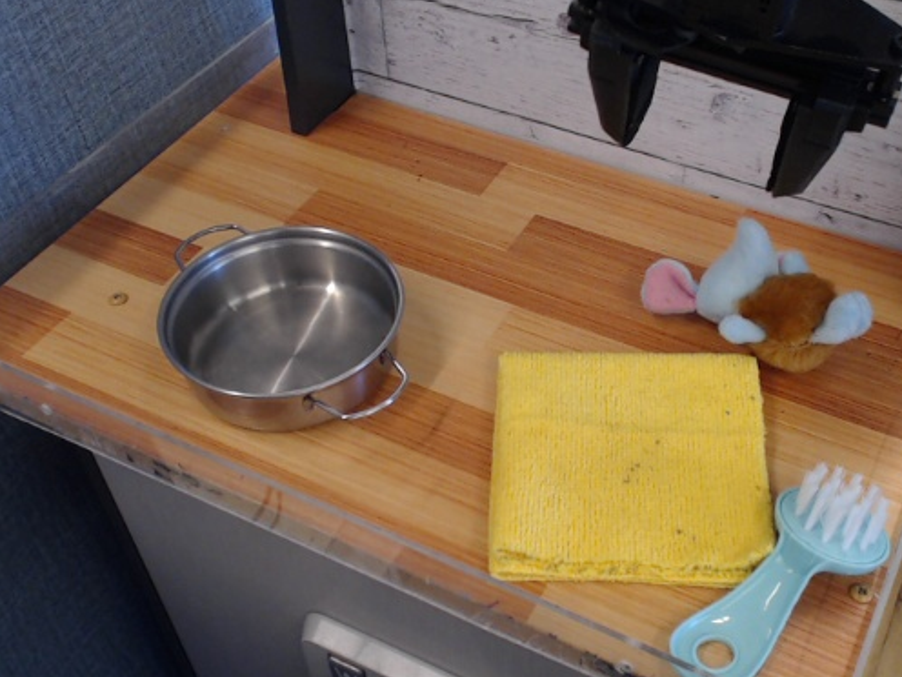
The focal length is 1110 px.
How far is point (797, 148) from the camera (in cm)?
33.5
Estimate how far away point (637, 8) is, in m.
0.327
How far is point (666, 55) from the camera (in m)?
0.335
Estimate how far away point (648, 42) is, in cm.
33.3
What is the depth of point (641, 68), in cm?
34.3
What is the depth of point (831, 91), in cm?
31.5
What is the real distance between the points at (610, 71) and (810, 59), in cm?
5.9
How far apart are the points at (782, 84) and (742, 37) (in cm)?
2.7
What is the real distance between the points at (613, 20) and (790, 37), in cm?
5.3
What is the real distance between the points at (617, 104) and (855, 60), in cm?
7.7
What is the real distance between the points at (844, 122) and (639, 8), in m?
0.070
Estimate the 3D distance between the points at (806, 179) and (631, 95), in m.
0.061
